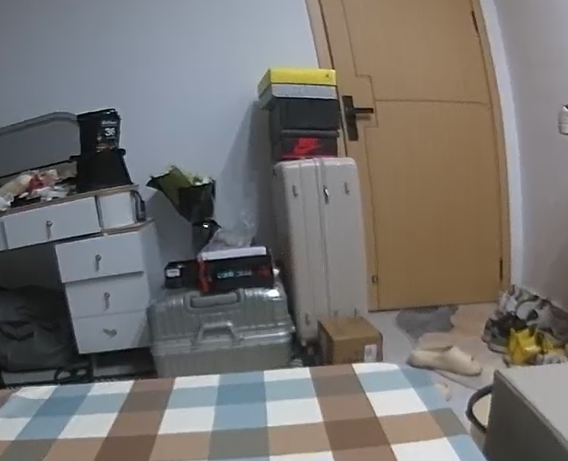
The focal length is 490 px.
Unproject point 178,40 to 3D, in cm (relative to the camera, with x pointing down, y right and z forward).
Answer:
(-90.4, -42.7, 213.3)

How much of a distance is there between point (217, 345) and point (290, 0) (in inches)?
64.15

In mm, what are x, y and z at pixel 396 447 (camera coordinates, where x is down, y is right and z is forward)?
(210, 123, 455)

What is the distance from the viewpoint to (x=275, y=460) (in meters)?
0.444

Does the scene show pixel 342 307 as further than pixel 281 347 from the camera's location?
Yes

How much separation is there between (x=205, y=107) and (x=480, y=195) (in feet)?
4.513

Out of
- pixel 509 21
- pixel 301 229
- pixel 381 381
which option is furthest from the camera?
pixel 509 21

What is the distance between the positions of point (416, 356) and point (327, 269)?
1.477 feet

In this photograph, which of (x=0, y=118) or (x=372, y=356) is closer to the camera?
(x=372, y=356)

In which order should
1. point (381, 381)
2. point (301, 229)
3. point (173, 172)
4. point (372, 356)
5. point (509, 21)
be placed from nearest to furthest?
point (381, 381), point (372, 356), point (301, 229), point (173, 172), point (509, 21)

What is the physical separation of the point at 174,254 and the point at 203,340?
70.4 cm

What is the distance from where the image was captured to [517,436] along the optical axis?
439 millimetres

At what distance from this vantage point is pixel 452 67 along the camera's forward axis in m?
2.274

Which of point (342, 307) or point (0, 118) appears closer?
point (342, 307)

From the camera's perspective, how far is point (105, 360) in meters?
1.838

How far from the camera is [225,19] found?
84.52 inches

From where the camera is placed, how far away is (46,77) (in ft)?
6.822

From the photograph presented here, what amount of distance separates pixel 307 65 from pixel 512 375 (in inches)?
76.68

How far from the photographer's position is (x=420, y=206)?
2340 millimetres

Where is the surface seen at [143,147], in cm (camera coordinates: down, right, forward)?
(-39.7, -61.5, 216.8)

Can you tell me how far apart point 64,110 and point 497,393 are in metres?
2.164

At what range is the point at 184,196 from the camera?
1.987 m

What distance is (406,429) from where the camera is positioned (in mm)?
488
